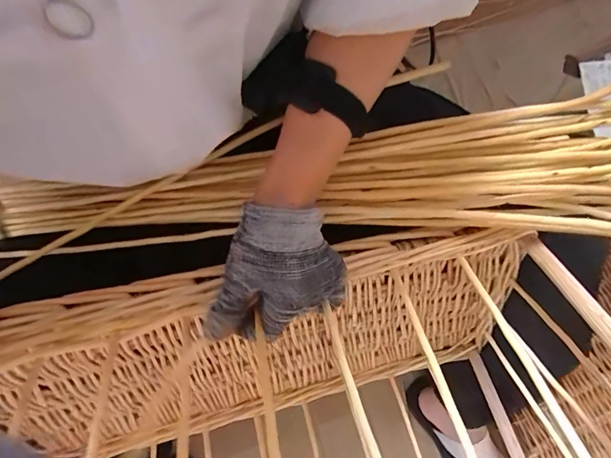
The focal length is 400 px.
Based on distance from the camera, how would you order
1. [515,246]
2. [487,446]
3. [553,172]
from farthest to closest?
[487,446]
[515,246]
[553,172]

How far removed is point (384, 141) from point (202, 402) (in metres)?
0.37

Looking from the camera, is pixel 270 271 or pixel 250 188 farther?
pixel 250 188

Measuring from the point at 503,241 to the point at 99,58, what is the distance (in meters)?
0.35

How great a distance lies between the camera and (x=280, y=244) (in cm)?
28.5

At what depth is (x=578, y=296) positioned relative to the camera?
30.7 centimetres

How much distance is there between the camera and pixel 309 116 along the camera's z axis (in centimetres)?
28.9

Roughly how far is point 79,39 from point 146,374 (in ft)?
1.11

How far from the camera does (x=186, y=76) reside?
241 mm

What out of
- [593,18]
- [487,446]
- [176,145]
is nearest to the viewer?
[176,145]

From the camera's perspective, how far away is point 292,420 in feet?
1.99

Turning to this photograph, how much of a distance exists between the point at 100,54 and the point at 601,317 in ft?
1.24

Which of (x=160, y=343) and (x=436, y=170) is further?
(x=160, y=343)

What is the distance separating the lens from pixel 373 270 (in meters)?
0.36

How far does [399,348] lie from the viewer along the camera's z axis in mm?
511

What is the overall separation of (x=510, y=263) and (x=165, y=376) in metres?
0.39

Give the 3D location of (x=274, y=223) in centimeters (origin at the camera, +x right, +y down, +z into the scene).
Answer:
(-2.1, -0.4, 28.5)

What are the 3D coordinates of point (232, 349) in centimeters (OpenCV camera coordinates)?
(-7.8, 13.2, 43.8)

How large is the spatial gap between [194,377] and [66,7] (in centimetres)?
38.3

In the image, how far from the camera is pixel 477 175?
13.39 inches

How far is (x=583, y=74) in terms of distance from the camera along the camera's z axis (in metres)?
0.49

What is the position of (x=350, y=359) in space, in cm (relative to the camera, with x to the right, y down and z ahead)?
(5.8, 16.7, 50.5)
